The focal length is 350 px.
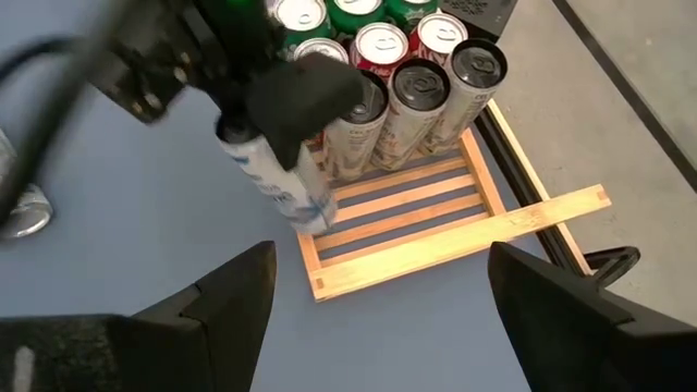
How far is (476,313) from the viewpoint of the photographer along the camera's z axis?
41.5cm

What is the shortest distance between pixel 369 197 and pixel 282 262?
131mm

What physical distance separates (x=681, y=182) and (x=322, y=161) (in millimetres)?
1690

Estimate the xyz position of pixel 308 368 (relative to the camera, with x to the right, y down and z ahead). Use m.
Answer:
(-0.047, 0.185, 0.382)

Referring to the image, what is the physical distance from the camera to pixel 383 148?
390mm

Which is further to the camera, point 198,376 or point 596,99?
point 596,99

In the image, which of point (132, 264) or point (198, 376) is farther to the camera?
point (132, 264)

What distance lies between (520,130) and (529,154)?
0.364ft

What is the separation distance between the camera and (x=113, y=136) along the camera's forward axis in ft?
1.442

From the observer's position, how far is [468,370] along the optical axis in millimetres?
394

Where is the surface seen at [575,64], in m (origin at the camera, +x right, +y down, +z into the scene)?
(1.013, -0.604, 1.586)

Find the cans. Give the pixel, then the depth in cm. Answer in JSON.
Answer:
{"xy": [419, 93], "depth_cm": 31.5}

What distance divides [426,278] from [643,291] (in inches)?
51.47

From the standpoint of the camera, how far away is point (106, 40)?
0.572 feet

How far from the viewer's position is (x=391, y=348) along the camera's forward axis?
39.5 centimetres

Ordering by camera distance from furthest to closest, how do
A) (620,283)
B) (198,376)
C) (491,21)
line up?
(620,283) > (491,21) > (198,376)

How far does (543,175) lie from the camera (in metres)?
1.394

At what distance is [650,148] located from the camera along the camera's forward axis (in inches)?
57.81

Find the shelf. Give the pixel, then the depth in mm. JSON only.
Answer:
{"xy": [457, 235], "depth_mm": 267}
